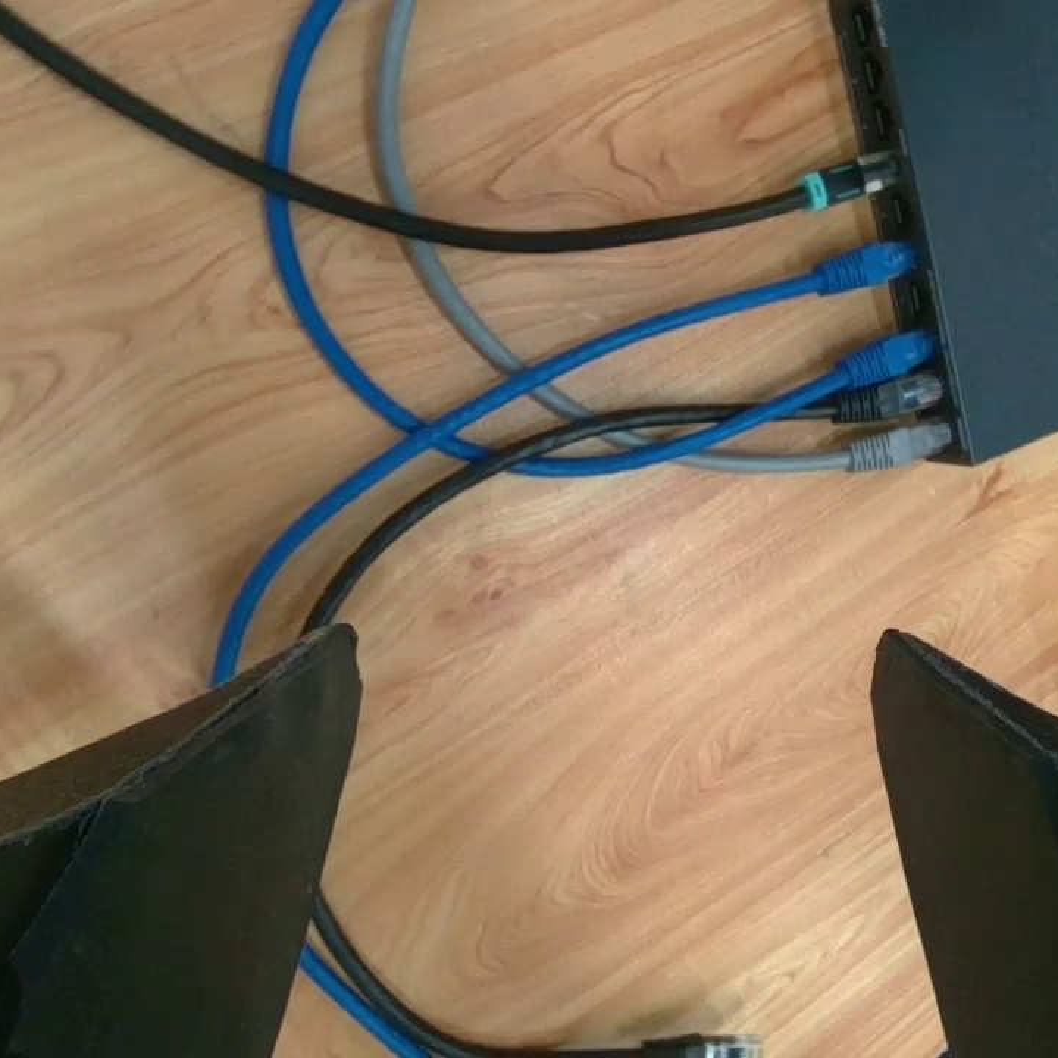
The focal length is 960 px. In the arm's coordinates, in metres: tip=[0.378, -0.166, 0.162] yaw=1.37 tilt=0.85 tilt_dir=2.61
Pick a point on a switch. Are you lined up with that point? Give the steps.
Switch: at (1024, 210)
Where the gripper would land if it went straight down: (449, 558)
Offset right in the image ≈ 0.186 m
Offset up in the image ≈ 0.113 m
Image right, in the arm's axes = (cos(yaw), sin(yaw)) = (cos(1.37), sin(1.37)) = (0.199, 0.980)
Image up, in the arm's axes = (-sin(yaw), cos(yaw)) = (-0.980, 0.199)
Move = offset right * image right + offset up * image up = 0.186 * (0.199, 0.980) + 0.113 * (-0.980, 0.199) = (-0.074, 0.205) m
Target = tip + move = (0.378, -0.166) + (-0.074, 0.205) = (0.304, 0.039) m
Length of the move = sqrt((-0.074)^2 + 0.205^2) = 0.218 m
Lined up (within 0.02 m)? 0.218 >= 0.02, so no
